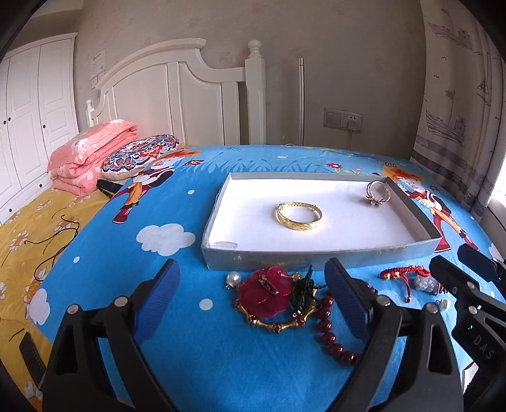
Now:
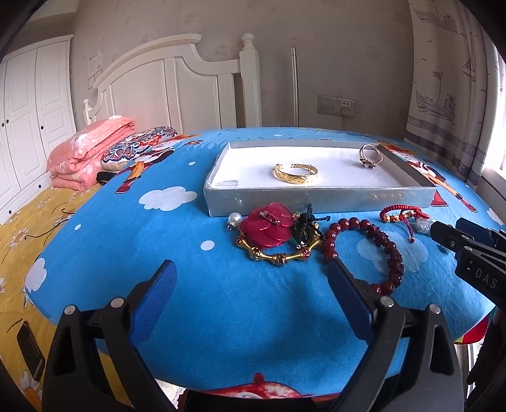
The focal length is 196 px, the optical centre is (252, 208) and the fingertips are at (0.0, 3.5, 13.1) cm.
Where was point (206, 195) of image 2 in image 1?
[204, 252]
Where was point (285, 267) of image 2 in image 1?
[280, 334]
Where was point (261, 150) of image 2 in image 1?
[263, 183]
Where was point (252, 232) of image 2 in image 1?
[250, 301]
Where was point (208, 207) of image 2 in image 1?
[206, 262]
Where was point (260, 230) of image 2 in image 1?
[258, 303]
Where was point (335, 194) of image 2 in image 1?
[337, 254]
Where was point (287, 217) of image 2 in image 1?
[286, 284]
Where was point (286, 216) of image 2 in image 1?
[285, 282]
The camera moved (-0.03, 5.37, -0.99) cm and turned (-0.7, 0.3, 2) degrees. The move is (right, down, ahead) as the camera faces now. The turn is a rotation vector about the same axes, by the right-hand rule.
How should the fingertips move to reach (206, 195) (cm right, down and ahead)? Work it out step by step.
Same point in image 1: (204, 252)
Lens distortion: small
Corrected for the turn = (204, 252) rotated by (0.7, -0.3, -2) degrees = (205, 251)
Parallax in y = 251 - 195 = 56 px
Pixels from centre = 251 - 208 = 43 px
Depth = (focal length * move down - pixels from centre * move ahead) / parallax = (196 * 5.37 - 43 * (-0.99)) / 56 = (1052.52 - (-42.57)) / 56 = 1095.09 / 56 = 19.6 cm
Right of the camera = (x - centre x) * depth / focal length = (206 - 252) * 19.6 / 196 = -4.6 cm
Down from the camera = (y - centre y) * depth / focal length = (195 - 208) * 19.6 / 196 = -1.3 cm
Offset = (right, down, depth) - fingertips = (-4.6, -1.3, 19.6) - (0.0, 3.5, 13.1) = (-4.6, -4.8, 6.5) cm
Between the fingers? no
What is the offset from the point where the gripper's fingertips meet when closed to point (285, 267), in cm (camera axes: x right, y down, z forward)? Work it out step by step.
Same point in image 1: (280, 334)
Lens distortion: too large to triangulate
Depth by eye ~ 14.5 cm
Right of the camera ~ 2.6 cm
Down from the camera ~ 4.5 cm
Offset = (right, down, depth) - fingertips = (2.6, 4.5, 14.5) - (0.0, 3.5, 13.1) = (2.6, 1.0, 1.4) cm
Between the fingers? maybe
